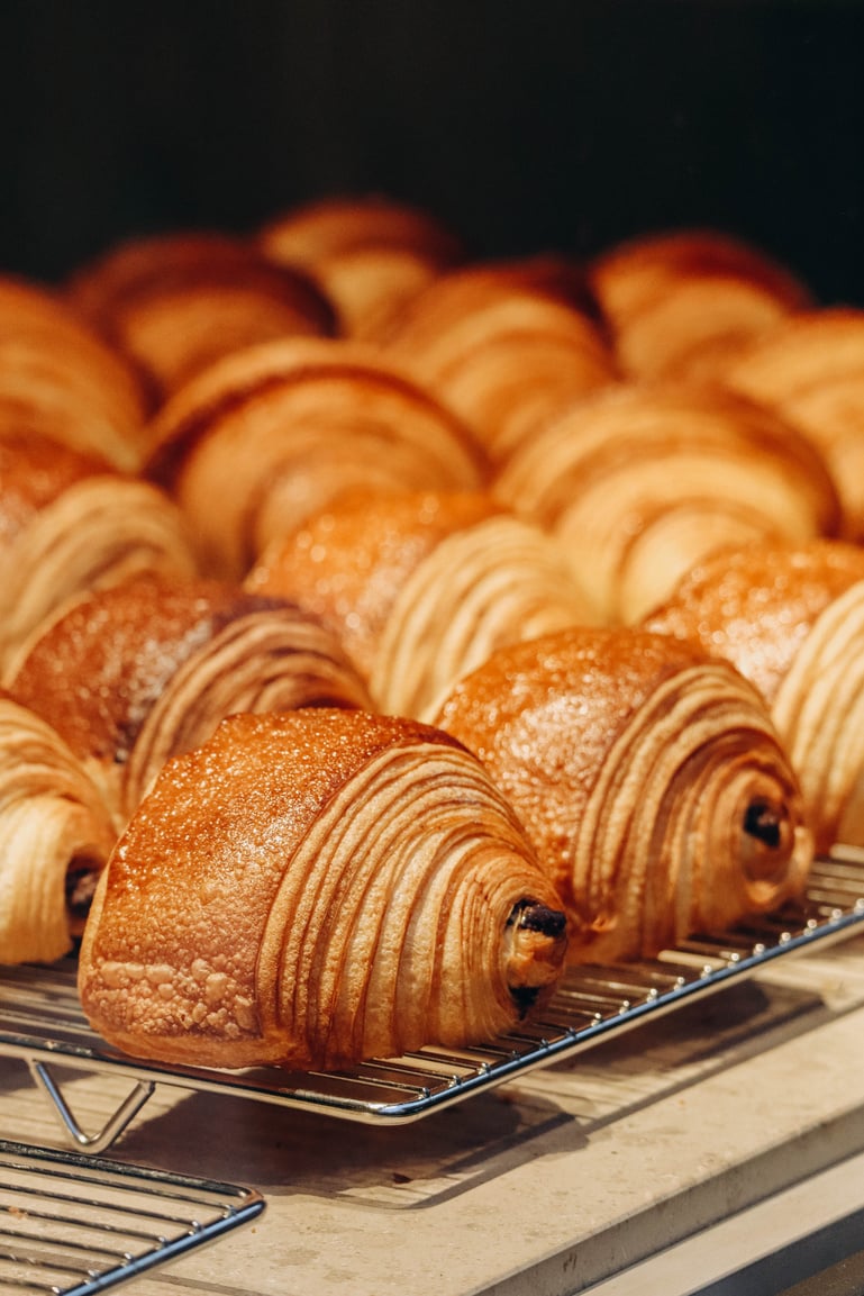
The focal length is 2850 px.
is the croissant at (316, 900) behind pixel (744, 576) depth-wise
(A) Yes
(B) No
B
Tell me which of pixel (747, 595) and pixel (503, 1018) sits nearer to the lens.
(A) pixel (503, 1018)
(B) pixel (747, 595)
A
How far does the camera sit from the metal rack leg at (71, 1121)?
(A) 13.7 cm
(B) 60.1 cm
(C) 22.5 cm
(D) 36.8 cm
B
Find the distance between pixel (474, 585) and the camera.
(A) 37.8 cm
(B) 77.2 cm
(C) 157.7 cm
B
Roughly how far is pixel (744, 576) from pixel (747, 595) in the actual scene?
1.1 cm.
